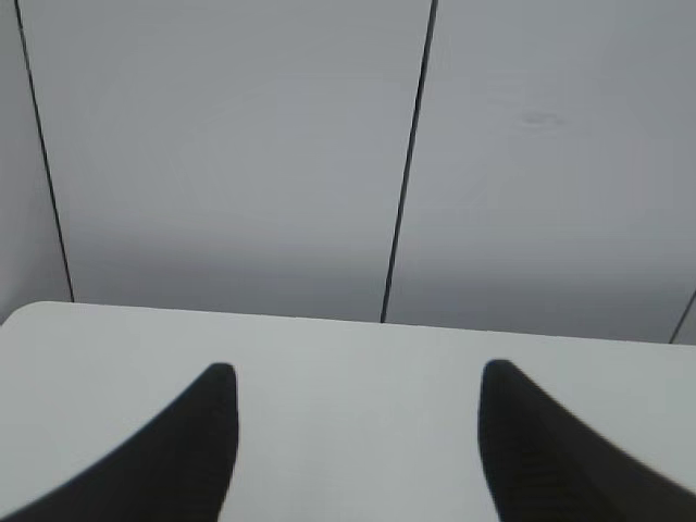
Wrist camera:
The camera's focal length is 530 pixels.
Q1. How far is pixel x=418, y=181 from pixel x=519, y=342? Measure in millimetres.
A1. About 186mm.

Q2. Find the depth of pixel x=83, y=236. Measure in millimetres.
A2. About 565mm.

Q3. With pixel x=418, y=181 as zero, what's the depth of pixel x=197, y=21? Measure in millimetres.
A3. About -81mm.

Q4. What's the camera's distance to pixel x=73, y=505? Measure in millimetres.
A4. About 70mm.

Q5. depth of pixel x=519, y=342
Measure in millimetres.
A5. About 521mm.

